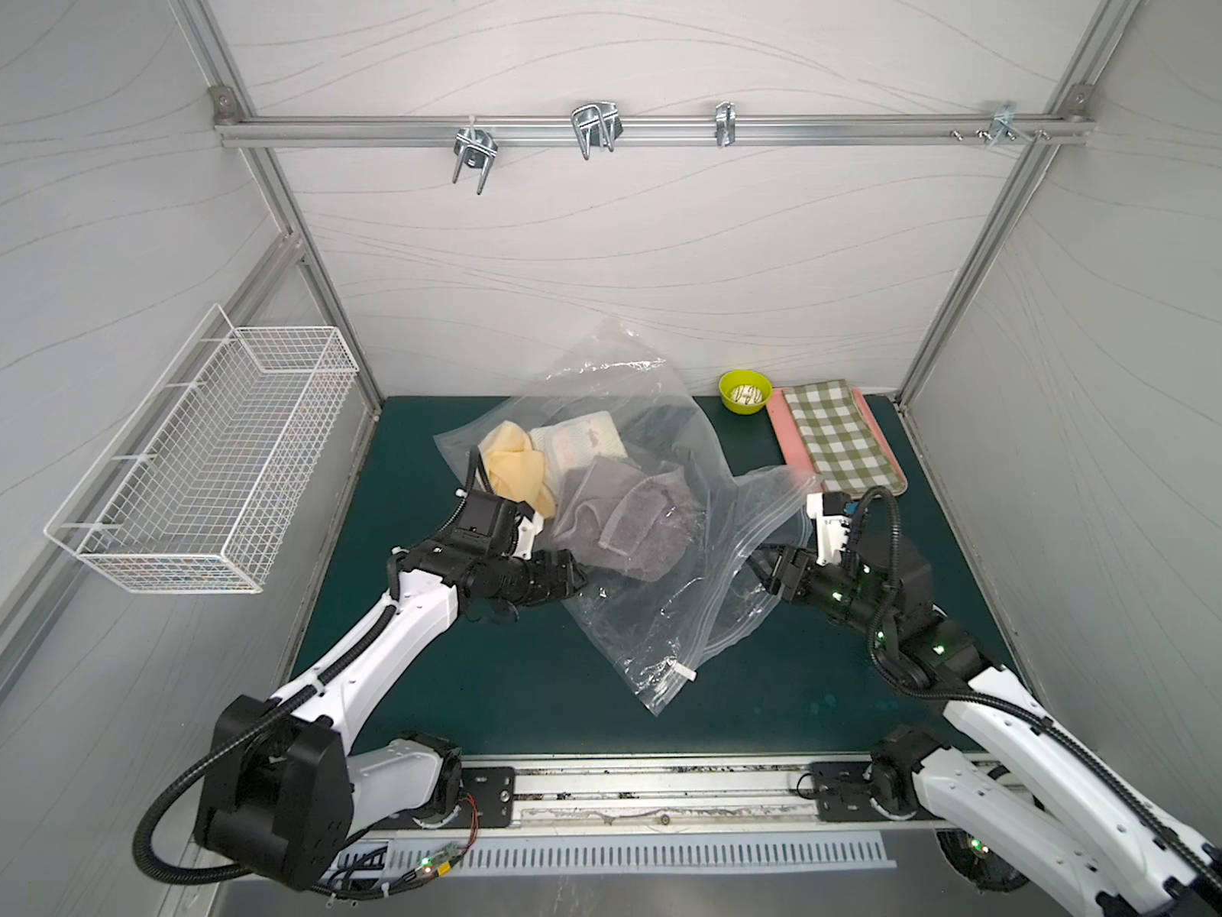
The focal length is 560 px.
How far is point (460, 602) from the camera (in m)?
0.58
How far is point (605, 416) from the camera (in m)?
1.15
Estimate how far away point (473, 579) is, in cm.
59.8
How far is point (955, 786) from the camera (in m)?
0.61
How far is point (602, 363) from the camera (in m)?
1.20
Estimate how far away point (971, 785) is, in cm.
60.7
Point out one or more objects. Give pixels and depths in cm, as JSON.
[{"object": "green small bowl", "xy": [743, 391], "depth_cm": 121.4}]
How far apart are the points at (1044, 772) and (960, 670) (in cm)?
9.5
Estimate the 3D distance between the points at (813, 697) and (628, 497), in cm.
41.1
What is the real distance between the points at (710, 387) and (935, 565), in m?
0.74
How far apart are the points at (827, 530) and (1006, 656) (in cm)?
47.3
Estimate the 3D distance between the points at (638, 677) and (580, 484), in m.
0.33
